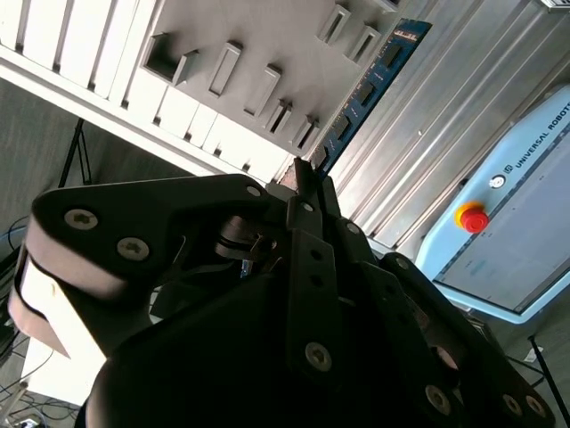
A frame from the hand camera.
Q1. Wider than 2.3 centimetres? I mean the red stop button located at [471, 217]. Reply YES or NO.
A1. YES.

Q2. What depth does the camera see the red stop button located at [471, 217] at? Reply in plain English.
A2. In this image, the depth of the red stop button located at [471, 217] is roughly 410 millimetres.

